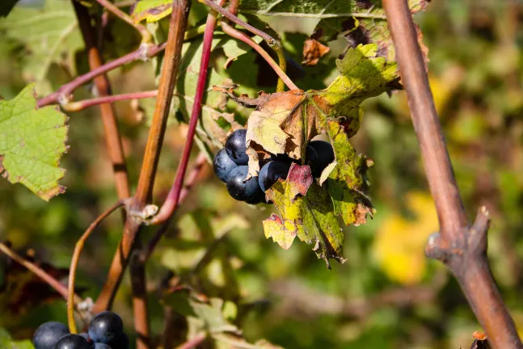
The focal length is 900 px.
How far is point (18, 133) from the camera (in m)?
0.399
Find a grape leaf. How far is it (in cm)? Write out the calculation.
Pixel: (293, 137)
Opposite edges: (287, 247), (350, 48)
Span in the image = √((350 − 287)² + (247 − 48)²) = 209 px
Real span ≈ 8.4 cm
Depth = focal length × real span / span in the image = 900 × 8.4 / 209 = 36.2 cm
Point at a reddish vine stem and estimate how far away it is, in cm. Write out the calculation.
Pixel: (189, 138)
Opposite edges: (145, 257), (221, 0)
Span in the image = √((221 − 145)² + (257 − 0)²) = 268 px
Real span ≈ 11.6 cm
Depth = focal length × real span / span in the image = 900 × 11.6 / 268 = 39.0 cm
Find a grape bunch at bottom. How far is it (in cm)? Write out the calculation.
Pixel: (267, 171)
Opposite edges: (214, 173), (332, 158)
Span in the image = √((332 − 214)² + (173 − 158)²) = 119 px
Real span ≈ 5.0 cm
Depth = focal length × real span / span in the image = 900 × 5.0 / 119 = 37.8 cm
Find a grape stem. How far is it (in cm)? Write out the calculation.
Pixel: (75, 264)
Opposite edges: (69, 329), (119, 201)
Span in the image = √((119 − 69)² + (329 − 201)²) = 137 px
Real span ≈ 6.2 cm
Depth = focal length × real span / span in the image = 900 × 6.2 / 137 = 40.7 cm
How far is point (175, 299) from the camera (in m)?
0.478
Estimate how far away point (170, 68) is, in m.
0.382
